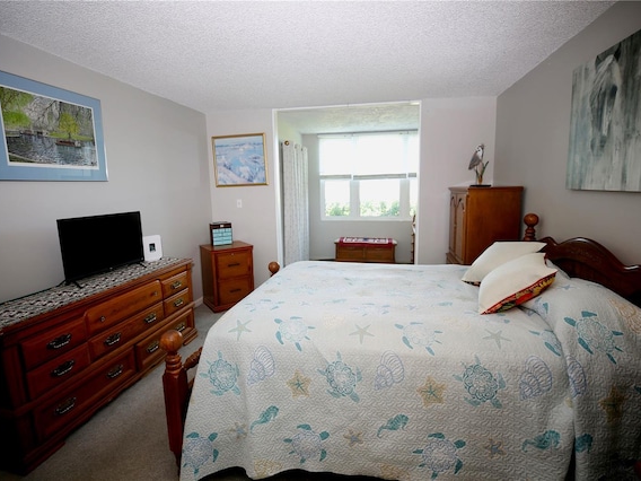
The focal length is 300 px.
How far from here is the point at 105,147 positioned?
8.57ft

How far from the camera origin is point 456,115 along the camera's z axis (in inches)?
135

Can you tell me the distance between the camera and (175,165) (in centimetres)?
346

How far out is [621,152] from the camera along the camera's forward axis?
60.0 inches

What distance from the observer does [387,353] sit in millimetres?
1316

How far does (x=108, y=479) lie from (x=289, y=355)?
3.93 ft

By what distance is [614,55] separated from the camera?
157cm

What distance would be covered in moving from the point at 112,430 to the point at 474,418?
208cm

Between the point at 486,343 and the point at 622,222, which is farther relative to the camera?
the point at 622,222

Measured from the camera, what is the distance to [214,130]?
4.04 meters

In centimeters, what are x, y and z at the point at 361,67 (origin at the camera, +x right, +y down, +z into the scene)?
(35, -144, 250)

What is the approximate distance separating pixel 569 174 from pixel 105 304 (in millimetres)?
3211

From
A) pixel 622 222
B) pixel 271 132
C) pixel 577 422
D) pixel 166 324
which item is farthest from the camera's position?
pixel 271 132

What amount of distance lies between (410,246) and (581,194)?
3.79m

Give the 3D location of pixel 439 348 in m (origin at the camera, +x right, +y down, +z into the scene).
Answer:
(0.52, 0.47, 1.30)

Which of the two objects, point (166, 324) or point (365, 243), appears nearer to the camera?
point (166, 324)

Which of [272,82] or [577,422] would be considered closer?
[577,422]

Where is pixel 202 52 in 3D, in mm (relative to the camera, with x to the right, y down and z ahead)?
(-853, -1365, 2214)

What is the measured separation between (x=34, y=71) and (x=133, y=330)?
1.92 metres

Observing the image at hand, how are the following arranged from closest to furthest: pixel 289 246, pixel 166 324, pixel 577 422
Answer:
1. pixel 577 422
2. pixel 166 324
3. pixel 289 246

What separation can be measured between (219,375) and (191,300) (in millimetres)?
1786

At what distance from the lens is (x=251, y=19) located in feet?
5.87

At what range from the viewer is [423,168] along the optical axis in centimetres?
357
